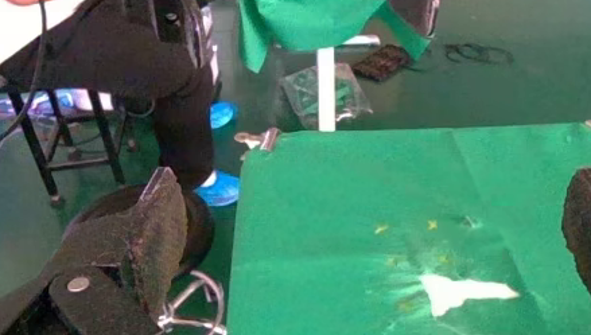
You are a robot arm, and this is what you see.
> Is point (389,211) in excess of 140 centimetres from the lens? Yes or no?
No
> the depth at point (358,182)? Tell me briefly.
The depth at point (358,182) is 83.8 centimetres.
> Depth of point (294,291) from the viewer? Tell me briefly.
The depth of point (294,291) is 67.9 centimetres.
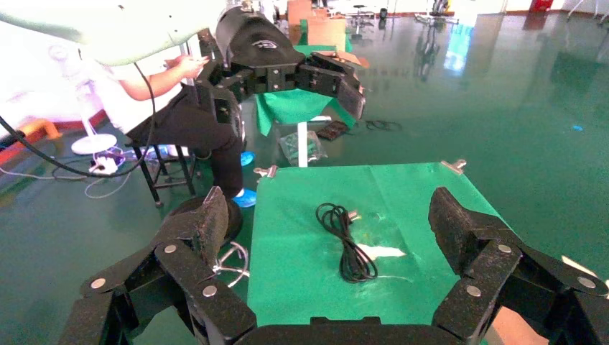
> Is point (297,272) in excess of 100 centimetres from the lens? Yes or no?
No
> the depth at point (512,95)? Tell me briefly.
The depth at point (512,95) is 230.6 centimetres.
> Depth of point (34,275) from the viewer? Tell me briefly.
The depth of point (34,275) is 103.4 centimetres.
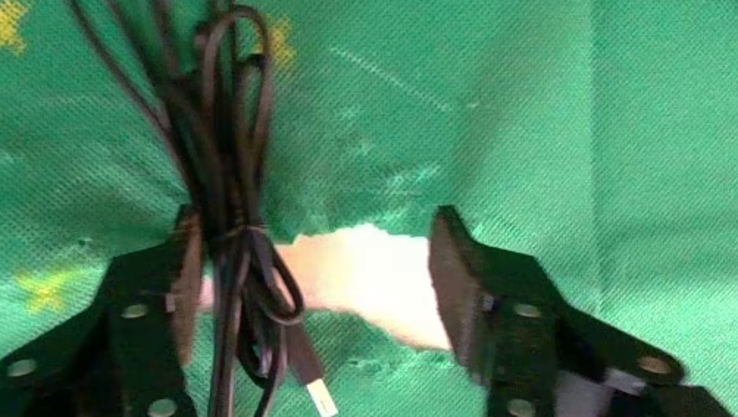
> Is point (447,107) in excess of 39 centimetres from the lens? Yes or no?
No
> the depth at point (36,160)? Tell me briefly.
The depth at point (36,160) is 15.4 centimetres.
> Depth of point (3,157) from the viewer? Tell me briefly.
The depth of point (3,157) is 15.2 centimetres.
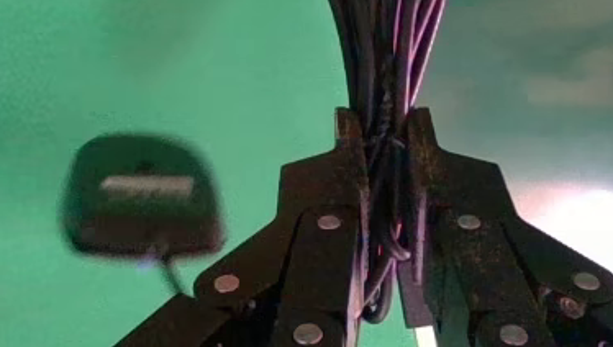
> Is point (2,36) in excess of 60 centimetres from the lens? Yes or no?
No
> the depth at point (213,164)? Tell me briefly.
The depth at point (213,164) is 38.0 centimetres.
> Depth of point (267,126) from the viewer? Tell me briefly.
The depth of point (267,126) is 39.5 centimetres.
